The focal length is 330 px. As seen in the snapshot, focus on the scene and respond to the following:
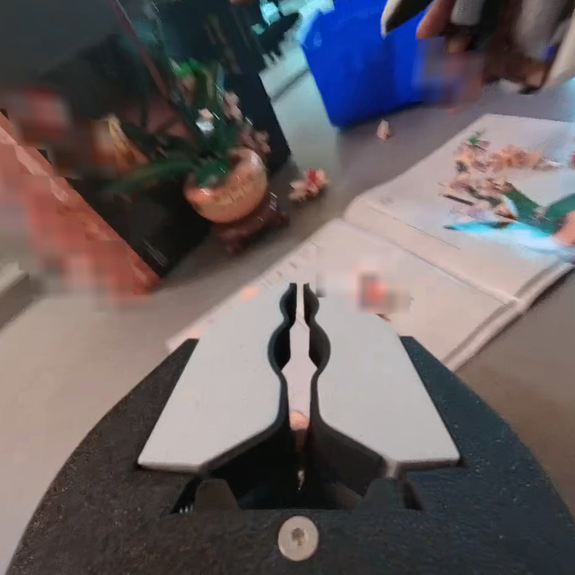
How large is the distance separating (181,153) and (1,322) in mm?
336

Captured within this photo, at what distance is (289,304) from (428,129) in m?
0.349

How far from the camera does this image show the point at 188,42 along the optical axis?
331 mm

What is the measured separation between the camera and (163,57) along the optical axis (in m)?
0.273

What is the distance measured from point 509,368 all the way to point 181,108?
305mm

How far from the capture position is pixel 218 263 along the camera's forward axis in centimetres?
35.1

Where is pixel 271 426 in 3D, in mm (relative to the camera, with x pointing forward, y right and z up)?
(69, -3, -30)

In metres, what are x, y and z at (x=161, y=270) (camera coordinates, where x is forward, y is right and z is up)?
(0.367, -0.135, 0.016)

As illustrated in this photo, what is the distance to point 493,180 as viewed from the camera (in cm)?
27.8

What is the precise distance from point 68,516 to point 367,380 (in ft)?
0.208

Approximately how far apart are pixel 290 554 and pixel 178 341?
0.261 metres

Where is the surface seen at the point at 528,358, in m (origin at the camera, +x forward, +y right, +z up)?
(0.174, 0.130, -0.039)

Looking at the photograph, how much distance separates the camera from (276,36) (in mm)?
2630

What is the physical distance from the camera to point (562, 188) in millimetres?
245

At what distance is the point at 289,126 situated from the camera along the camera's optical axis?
0.542 meters

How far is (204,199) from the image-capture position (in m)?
0.308

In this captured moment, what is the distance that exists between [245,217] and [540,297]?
0.830 ft

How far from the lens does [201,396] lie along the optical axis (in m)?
0.077
